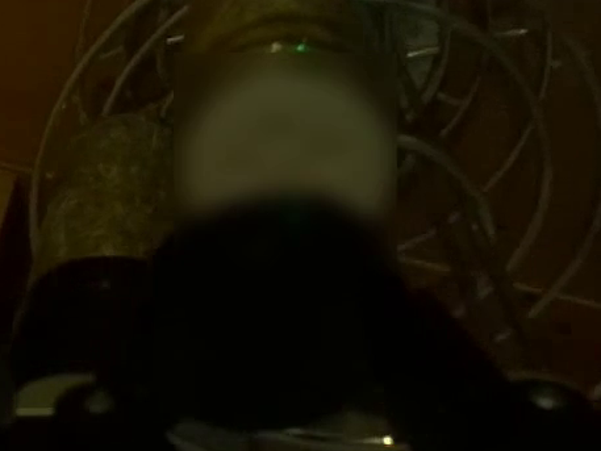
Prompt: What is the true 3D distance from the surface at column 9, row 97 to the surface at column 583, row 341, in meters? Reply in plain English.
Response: Straight-line distance, the surface at column 9, row 97 to the surface at column 583, row 341: 0.306 m.

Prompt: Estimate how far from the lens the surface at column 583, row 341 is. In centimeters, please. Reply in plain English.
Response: The distance from the camera to the surface at column 583, row 341 is 51.8 cm.

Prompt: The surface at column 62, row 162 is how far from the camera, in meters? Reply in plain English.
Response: From where the picture was taken, the surface at column 62, row 162 is about 0.260 m away.

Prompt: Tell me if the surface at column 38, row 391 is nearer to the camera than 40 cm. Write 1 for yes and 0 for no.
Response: 1

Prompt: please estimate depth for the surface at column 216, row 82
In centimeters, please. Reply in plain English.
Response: Along the camera's viewing axis, the surface at column 216, row 82 is 18.2 cm out.

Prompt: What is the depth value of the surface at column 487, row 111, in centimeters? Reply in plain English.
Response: Relative to the camera, the surface at column 487, row 111 sits at a depth of 44.3 cm.

